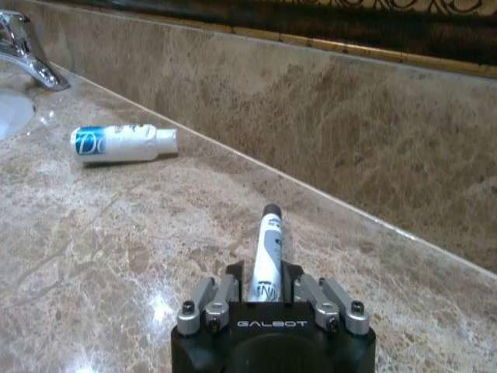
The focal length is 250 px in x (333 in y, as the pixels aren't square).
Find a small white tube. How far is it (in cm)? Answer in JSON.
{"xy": [114, 143], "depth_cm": 34.8}
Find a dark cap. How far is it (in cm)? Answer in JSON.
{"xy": [272, 209], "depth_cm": 25.9}
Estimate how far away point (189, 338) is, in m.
0.116
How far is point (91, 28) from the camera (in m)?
0.532
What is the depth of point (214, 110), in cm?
37.2
